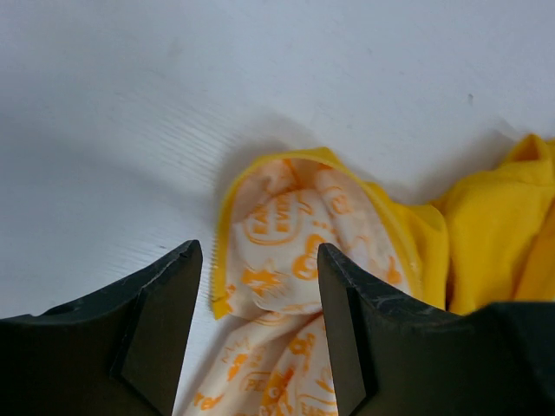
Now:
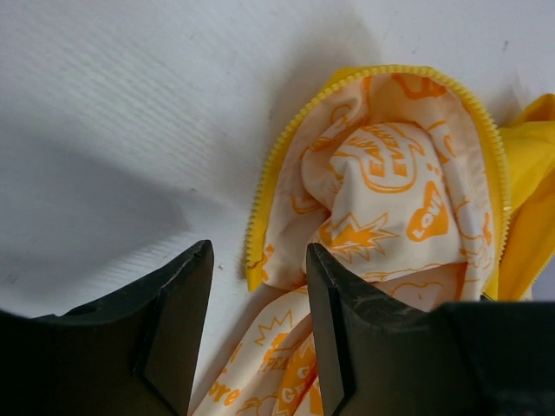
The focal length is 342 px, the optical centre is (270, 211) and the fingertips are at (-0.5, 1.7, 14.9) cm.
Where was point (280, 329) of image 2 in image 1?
[240, 351]
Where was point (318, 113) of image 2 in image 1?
[252, 187]
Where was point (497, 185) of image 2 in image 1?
[395, 234]
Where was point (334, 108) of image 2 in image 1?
[262, 183]
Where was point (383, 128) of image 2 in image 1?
[289, 195]
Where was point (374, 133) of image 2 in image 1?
[278, 200]
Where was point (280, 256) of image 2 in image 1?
[243, 293]
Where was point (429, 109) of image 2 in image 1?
[322, 179]
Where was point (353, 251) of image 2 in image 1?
[272, 288]
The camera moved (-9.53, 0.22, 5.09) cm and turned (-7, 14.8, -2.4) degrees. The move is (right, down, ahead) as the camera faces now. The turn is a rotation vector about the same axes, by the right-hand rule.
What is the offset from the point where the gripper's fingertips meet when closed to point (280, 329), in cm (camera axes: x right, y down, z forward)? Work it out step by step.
In image 1: (240, 351)
Lens distortion: small
Without the rotation = (240, 351) rotated by (7, -14.8, 2.4) degrees = (145, 308)
Disparity in x = 145 - 280 = -135 px
Pixels from centre = 145 - 270 = -125 px
Depth = (focal length * move right - pixels from centre * move ahead) / disparity = (342 * (-9.53) - (-125) * 5.09) / (-135) = (-3259.26 - (-636.25)) / (-135) = -2623.01 / (-135) = 19.4 cm
Right of the camera = (x - centre x) * depth / focal length = (280 - 270) * 19.4 / 342 = 0.6 cm
Down from the camera = (y - centre y) * depth / focal length = (329 - 211) * 19.4 / 342 = 6.7 cm
Offset = (right, down, depth) - fingertips = (0.6, 6.7, 19.4) - (-0.5, 1.7, 14.9) = (1.1, 5.0, 4.5) cm
Between the fingers? no
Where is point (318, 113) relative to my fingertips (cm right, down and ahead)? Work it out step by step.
In image 1: (252, 187)
Lens distortion: small
Without the rotation = (252, 187) rotated by (7, -14.8, 2.4) degrees = (161, 139)
Disparity in x = 161 - 318 = -157 px
Pixels from centre = 161 - 270 = -109 px
Depth = (focal length * move right - pixels from centre * move ahead) / disparity = (342 * (-9.53) - (-109) * 5.09) / (-157) = (-3259.26 - (-554.81)) / (-157) = -2704.45 / (-157) = 17.2 cm
Right of the camera = (x - centre x) * depth / focal length = (318 - 270) * 17.2 / 342 = 2.4 cm
Down from the camera = (y - centre y) * depth / focal length = (113 - 211) * 17.2 / 342 = -4.9 cm
Offset = (right, down, depth) - fingertips = (2.4, -4.9, 17.2) - (-0.5, 1.7, 14.9) = (2.9, -6.6, 2.3) cm
Between the fingers? no
